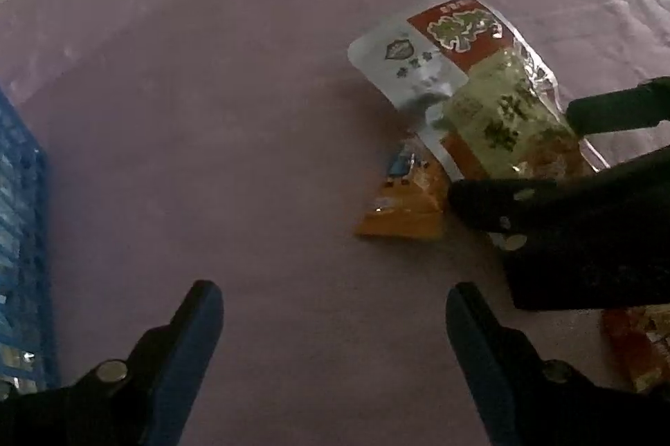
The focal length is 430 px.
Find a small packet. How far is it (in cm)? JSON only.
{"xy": [408, 206], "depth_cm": 16.0}
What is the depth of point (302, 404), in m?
0.138
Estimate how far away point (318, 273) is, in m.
0.160
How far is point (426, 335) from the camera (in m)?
0.148
